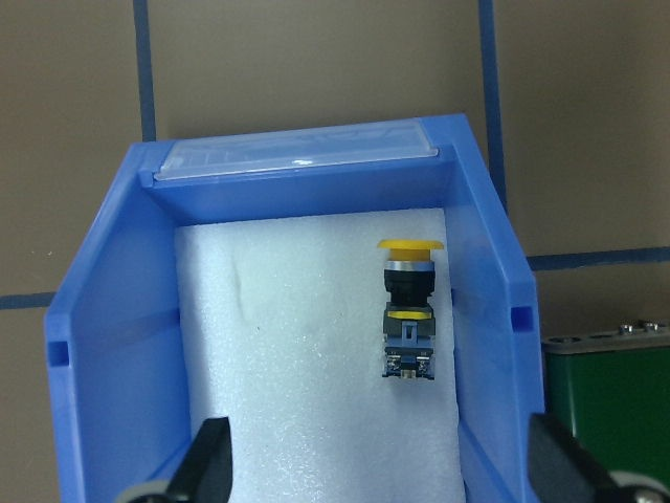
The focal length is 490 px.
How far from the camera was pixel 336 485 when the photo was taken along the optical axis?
0.992 ft

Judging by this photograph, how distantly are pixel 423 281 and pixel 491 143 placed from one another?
0.397 feet

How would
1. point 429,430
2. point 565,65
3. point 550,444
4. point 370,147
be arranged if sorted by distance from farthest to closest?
point 565,65
point 429,430
point 370,147
point 550,444

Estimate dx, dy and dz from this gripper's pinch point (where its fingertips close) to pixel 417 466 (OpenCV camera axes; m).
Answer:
(0.037, 0.075, 0.140)

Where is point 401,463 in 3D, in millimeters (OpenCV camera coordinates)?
(39, 130, 301)

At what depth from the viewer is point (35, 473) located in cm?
34.1

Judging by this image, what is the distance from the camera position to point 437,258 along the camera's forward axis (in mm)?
303

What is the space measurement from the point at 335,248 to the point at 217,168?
87mm

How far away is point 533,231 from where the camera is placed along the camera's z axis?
0.329 metres

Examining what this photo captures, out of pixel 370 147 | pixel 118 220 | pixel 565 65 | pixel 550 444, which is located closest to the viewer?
pixel 550 444

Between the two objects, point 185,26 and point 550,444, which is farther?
point 185,26

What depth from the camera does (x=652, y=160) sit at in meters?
0.327

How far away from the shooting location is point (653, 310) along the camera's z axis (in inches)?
12.83

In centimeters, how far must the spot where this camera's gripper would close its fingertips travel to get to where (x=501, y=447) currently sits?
9.1

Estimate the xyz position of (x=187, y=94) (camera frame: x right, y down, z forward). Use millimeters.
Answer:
(-105, -110, 338)

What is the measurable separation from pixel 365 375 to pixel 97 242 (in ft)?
0.561

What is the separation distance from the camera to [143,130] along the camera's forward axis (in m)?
0.340

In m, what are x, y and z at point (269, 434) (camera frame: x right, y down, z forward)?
(-0.043, 0.114, 0.305)

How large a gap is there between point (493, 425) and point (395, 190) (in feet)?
0.450

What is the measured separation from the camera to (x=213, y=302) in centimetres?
30.8

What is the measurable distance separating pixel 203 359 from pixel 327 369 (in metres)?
0.079

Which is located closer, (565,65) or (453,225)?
(453,225)

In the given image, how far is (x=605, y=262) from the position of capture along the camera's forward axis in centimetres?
32.7

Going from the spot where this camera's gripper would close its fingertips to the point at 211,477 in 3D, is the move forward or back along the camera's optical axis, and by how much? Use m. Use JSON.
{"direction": "back", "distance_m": 0.036}

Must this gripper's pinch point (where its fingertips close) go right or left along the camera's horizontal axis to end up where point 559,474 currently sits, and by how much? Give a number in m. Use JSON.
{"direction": "right", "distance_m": 0.044}

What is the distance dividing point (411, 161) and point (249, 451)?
7.98 inches
